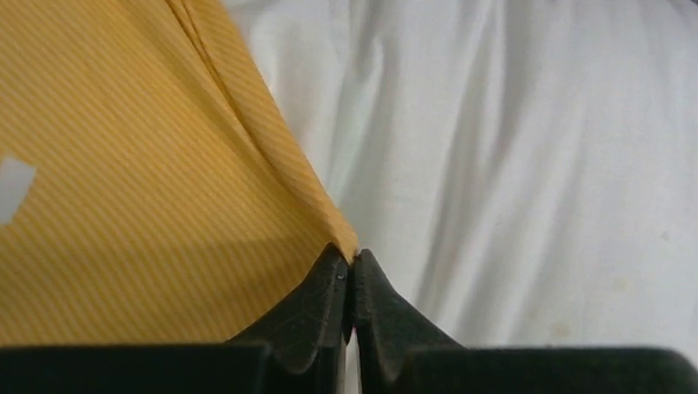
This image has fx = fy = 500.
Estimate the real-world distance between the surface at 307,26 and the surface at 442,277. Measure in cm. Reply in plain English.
Close to 9.0 centimetres.
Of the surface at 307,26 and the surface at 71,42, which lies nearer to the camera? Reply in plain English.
The nearer one is the surface at 71,42.
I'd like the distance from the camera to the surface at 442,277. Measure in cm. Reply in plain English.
It's roughly 16.6 centimetres from the lens.
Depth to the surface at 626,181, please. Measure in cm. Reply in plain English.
Close to 19.7 centimetres.
